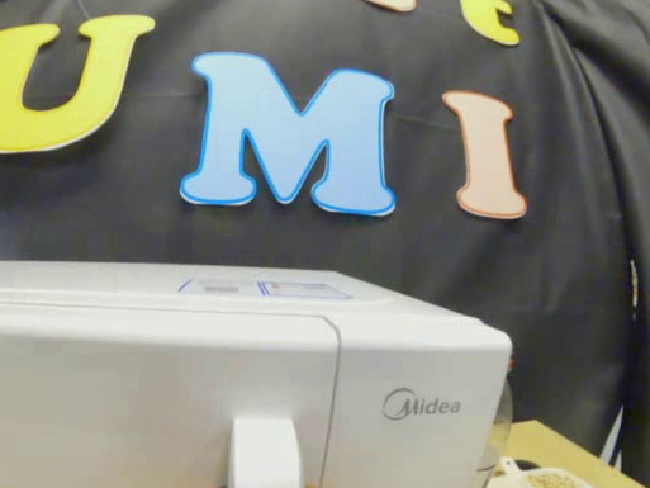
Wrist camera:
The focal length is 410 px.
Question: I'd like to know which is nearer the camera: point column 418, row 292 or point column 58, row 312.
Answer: Point column 58, row 312 is closer to the camera.

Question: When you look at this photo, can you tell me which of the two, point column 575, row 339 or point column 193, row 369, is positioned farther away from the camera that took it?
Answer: The farther one is point column 575, row 339.

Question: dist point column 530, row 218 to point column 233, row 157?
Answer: It comes to 61 cm.

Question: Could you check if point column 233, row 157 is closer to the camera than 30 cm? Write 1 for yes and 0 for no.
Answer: 0

